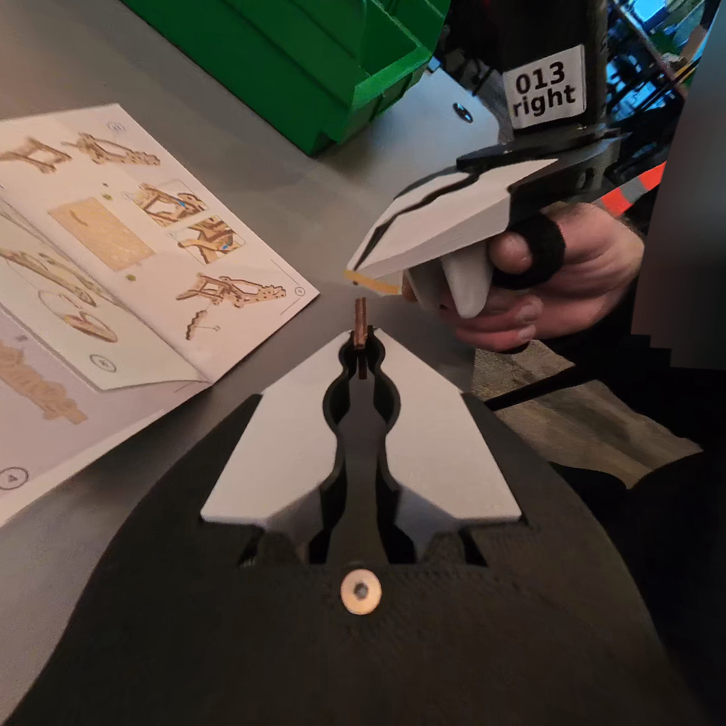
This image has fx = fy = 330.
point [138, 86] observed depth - 21.1 centimeters
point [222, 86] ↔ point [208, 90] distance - 1.4 centimeters
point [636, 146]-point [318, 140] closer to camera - point [318, 140]
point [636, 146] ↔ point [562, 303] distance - 467.6 centimeters
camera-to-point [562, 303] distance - 19.9 centimeters
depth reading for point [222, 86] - 24.7 centimeters
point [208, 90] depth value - 23.9 centimeters
